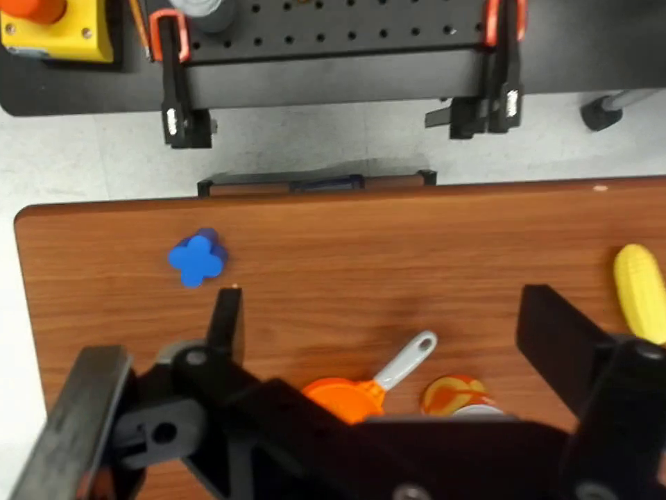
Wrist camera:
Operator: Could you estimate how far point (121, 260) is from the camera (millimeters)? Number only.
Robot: 432
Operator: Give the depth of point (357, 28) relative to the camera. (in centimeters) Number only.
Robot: 41.3
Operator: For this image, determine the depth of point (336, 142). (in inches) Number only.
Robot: 46.0
